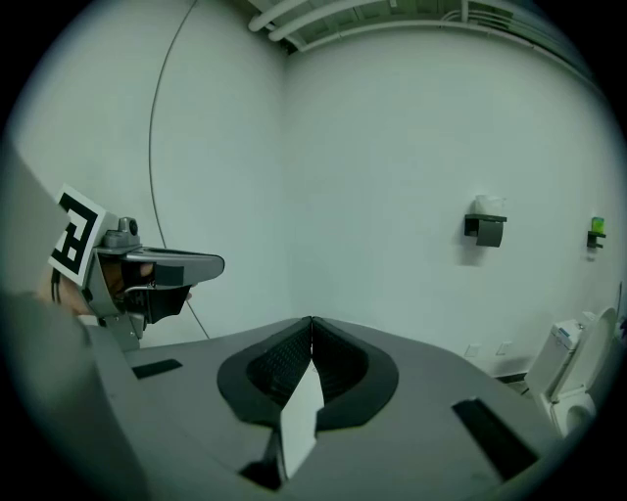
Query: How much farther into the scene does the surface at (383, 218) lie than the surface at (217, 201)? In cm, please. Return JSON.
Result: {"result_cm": 12.8}
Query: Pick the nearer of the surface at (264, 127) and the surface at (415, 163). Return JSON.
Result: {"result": "surface at (415, 163)"}
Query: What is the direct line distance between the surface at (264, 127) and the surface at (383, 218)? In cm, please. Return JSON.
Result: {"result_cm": 88.9}
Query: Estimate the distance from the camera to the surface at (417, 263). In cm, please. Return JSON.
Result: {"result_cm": 64.9}
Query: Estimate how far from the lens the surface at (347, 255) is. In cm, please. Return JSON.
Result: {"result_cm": 82.4}
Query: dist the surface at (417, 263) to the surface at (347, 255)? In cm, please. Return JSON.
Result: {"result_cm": 37.4}
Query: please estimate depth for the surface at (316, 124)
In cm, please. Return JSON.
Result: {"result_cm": 77.2}
